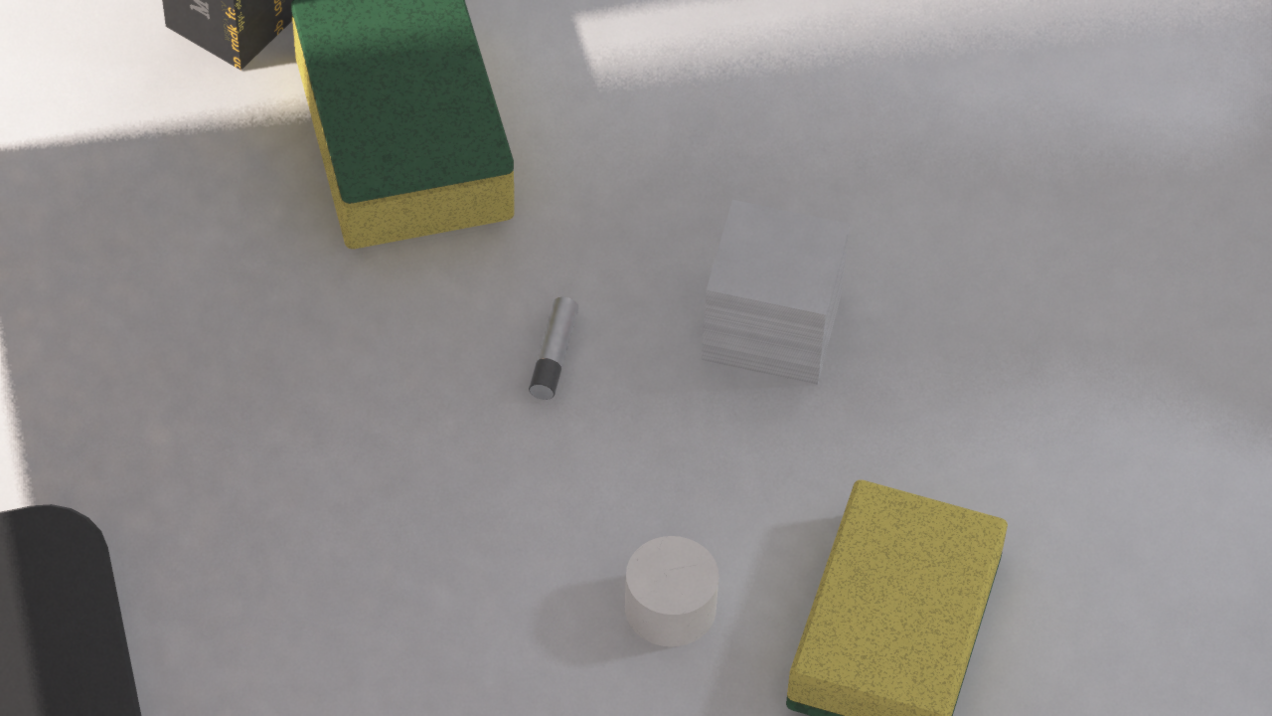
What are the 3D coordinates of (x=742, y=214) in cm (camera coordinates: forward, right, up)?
(135.4, 4.2, 5.6)

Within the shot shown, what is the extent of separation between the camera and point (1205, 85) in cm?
146.0

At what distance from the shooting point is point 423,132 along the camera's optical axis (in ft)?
4.551

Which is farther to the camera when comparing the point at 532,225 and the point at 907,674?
the point at 532,225

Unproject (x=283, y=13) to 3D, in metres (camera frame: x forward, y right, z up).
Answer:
(1.458, -0.149, 0.145)

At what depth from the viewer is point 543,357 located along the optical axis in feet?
4.450

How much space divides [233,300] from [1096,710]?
0.379m

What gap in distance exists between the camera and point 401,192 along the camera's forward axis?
1.374 meters

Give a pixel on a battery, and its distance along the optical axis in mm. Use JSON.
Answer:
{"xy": [554, 348], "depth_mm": 1358}

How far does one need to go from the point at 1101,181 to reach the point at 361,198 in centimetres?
30.7

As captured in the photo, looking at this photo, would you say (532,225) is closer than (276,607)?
No

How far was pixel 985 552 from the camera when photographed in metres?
1.290

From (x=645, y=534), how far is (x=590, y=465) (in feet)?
0.124

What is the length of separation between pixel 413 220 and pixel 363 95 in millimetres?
55

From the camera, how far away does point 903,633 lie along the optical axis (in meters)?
1.268

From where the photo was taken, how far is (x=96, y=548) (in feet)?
4.263

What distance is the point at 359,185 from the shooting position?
1371mm

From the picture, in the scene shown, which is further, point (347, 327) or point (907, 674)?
point (347, 327)
